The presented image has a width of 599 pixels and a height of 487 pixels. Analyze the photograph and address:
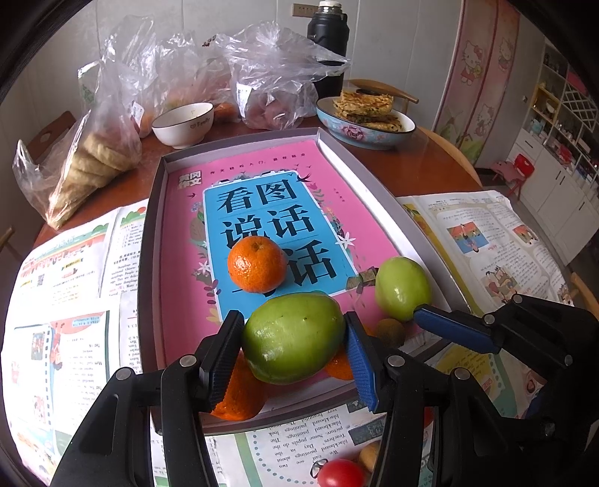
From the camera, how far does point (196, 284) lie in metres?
0.17

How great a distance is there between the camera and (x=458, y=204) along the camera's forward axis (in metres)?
0.27

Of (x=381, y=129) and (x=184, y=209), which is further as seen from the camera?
(x=381, y=129)

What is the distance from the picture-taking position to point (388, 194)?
20.7 centimetres

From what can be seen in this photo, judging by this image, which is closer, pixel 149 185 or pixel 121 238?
pixel 121 238

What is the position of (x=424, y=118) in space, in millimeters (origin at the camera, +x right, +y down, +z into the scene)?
(871, -926, 1176)

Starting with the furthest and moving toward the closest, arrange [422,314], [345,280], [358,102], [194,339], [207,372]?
[358,102]
[345,280]
[194,339]
[422,314]
[207,372]

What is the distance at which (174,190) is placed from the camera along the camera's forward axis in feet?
0.81

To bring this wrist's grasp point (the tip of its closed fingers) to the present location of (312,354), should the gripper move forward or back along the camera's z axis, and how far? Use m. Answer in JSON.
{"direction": "back", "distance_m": 0.036}

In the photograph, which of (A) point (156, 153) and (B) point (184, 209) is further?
(A) point (156, 153)

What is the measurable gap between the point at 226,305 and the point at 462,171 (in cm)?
47.6

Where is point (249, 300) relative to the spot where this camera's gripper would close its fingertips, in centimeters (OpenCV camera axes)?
(-3.4, -0.2, 4.0)

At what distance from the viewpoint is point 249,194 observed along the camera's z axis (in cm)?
24.2

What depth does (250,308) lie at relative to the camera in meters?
0.17

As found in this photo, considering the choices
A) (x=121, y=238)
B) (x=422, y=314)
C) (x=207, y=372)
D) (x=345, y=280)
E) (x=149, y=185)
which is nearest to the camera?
(x=207, y=372)

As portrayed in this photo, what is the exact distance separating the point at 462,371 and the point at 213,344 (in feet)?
0.33

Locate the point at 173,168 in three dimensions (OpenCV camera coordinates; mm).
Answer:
(-163, -118, 264)

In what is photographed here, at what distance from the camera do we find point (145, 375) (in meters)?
0.07

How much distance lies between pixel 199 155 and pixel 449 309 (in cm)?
32.8

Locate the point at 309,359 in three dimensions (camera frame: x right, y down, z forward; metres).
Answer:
(0.006, 0.045, 0.094)

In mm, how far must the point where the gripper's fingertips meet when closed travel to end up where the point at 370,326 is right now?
65

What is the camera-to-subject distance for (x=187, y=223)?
0.705 feet

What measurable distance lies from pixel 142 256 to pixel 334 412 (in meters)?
0.18

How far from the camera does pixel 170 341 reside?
145mm

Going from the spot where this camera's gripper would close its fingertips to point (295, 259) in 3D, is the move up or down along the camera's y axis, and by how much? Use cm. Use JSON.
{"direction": "up", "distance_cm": 3.2}

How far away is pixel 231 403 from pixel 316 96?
45.4cm

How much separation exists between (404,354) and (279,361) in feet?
0.17
